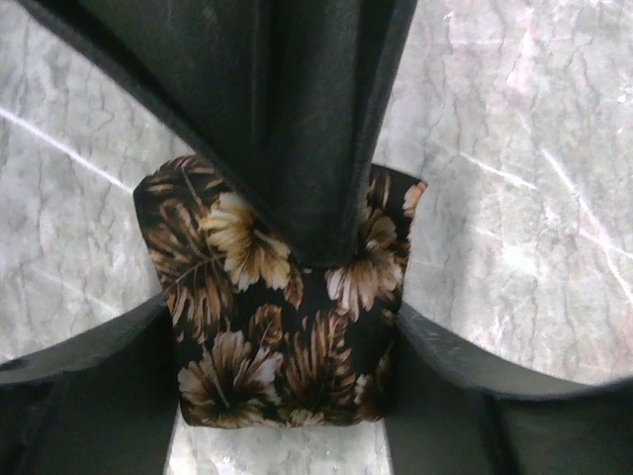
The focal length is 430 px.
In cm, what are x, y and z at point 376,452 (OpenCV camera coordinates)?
(2.1, 7.8, 15.4)

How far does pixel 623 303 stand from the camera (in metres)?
0.160

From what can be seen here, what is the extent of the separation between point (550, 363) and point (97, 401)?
15.1cm

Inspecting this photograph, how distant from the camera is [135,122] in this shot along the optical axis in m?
0.156

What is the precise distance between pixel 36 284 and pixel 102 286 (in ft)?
0.081

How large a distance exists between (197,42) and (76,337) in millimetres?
66

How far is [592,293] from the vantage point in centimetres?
16.0

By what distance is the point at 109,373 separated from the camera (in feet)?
0.262

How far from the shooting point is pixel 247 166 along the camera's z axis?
90 millimetres

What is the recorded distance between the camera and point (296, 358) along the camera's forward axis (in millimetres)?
101

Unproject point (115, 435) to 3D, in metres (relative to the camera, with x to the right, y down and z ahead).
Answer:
(-0.040, 0.040, 0.083)

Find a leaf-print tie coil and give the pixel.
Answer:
(227, 237)

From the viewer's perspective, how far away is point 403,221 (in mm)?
103

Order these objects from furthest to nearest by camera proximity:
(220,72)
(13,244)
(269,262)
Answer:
(13,244)
(269,262)
(220,72)

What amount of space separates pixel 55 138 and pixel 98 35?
10.3 cm

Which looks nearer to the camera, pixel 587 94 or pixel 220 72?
pixel 220 72

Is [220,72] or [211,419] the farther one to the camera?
[211,419]

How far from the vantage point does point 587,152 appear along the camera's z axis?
0.533 ft
